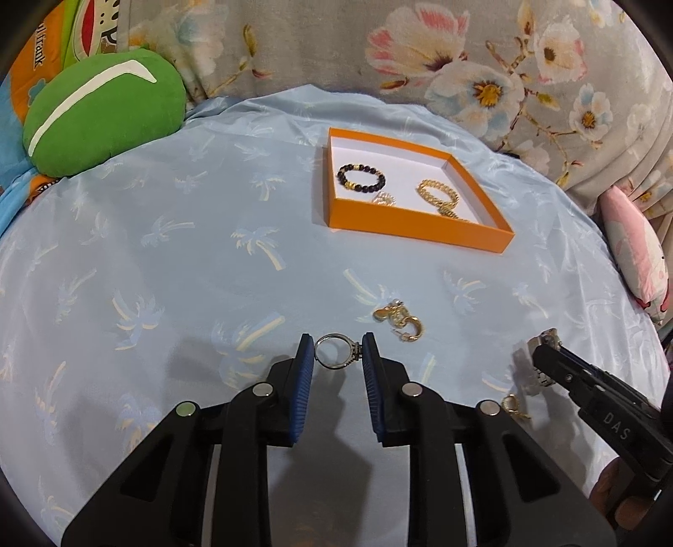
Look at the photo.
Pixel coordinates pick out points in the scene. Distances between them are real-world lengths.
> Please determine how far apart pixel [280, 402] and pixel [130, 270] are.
About 16.7 centimetres.
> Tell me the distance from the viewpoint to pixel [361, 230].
About 22.9 centimetres.
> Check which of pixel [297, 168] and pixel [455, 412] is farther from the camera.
Pixel [297, 168].
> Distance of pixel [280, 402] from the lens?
About 7.1 centimetres.
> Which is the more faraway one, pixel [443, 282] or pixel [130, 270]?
Pixel [443, 282].
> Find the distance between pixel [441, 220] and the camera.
About 22.0 centimetres.
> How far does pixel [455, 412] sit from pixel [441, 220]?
About 18.9 centimetres.
